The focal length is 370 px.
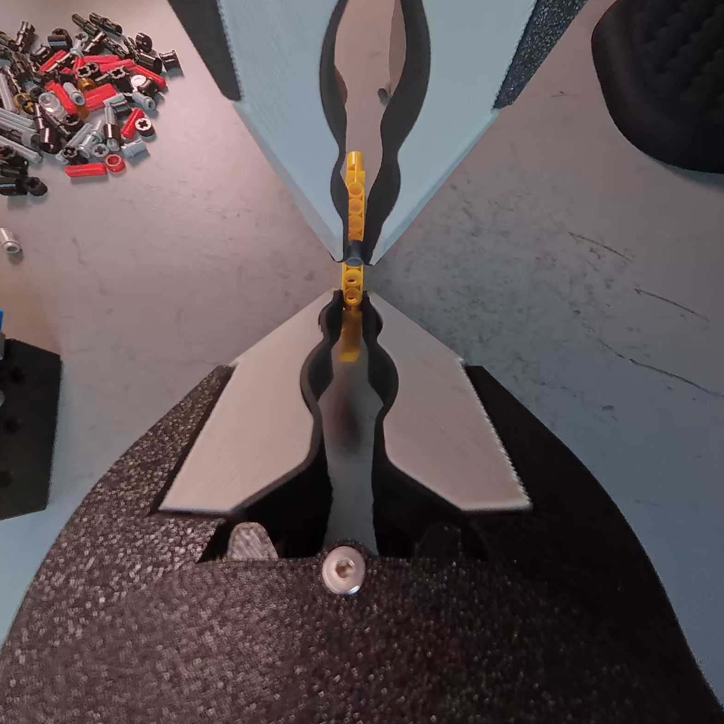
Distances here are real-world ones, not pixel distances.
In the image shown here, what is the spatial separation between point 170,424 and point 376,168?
0.160 metres

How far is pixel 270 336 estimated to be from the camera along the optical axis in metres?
0.108

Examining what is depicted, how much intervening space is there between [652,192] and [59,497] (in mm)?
307

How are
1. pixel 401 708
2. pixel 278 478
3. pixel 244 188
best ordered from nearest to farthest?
pixel 401 708 → pixel 278 478 → pixel 244 188

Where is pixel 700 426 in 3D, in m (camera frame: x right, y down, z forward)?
(0.150, 0.028, 0.171)

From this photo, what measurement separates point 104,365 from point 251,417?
0.336 feet

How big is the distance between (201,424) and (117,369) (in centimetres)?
9.3

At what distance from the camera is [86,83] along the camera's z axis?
16.6cm

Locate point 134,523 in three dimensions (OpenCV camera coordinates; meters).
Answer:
(-0.038, 0.026, 0.063)

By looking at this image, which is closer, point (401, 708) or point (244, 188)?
point (401, 708)

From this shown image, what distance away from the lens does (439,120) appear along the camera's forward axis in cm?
8.5

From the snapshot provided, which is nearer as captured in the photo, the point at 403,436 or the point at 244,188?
the point at 403,436

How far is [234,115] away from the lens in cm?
17.9

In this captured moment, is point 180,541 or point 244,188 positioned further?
point 244,188

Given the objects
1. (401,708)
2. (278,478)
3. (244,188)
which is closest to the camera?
(401,708)

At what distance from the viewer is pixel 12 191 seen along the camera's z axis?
0.500ft

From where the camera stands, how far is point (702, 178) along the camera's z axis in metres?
0.205

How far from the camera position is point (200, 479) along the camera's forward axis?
70mm

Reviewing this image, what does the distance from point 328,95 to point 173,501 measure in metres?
0.092

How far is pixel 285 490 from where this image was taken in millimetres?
69

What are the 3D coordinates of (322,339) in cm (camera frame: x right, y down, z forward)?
(-1.1, -0.7, 10.5)

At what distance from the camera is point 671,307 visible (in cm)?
18.4

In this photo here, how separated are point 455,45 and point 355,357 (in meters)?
0.101
